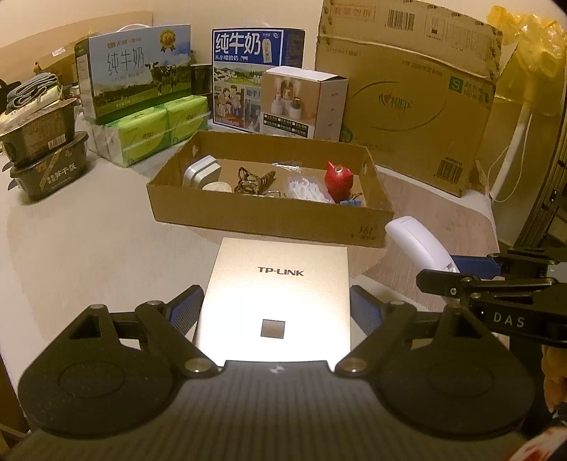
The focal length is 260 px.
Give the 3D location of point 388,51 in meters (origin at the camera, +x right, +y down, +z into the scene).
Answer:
(0.225, -0.345, 0.410)

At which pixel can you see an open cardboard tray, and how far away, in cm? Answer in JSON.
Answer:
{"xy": [248, 216], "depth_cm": 34.0}

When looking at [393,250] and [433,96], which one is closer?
[393,250]

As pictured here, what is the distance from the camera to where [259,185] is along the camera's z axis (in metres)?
0.413

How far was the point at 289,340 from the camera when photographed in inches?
4.85

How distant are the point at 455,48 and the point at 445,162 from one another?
0.247 meters

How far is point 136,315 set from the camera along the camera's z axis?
0.083 m

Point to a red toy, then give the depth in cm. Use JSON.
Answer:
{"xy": [338, 179], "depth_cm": 38.4}

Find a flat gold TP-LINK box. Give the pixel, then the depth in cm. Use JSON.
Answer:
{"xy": [280, 284], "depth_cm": 14.6}

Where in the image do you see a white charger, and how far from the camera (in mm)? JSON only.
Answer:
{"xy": [200, 172], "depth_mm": 373}

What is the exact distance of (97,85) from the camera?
1.277 ft

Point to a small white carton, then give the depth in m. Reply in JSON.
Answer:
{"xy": [301, 103], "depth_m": 0.447}

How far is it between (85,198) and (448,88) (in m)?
0.726

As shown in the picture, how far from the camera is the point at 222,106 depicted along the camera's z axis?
65.2 centimetres

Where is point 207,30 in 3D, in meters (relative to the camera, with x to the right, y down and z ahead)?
(-0.391, -1.107, 1.173)

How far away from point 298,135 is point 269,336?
1.415ft

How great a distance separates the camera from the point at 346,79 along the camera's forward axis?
479mm

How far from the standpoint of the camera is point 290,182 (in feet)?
1.364

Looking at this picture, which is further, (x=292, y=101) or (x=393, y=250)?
(x=292, y=101)

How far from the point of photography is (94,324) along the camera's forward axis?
0.240ft

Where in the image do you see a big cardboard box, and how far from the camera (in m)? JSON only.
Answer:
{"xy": [418, 106], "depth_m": 0.440}

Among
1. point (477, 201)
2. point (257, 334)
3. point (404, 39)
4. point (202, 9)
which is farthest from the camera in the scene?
point (202, 9)

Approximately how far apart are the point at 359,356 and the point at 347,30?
58.8 centimetres
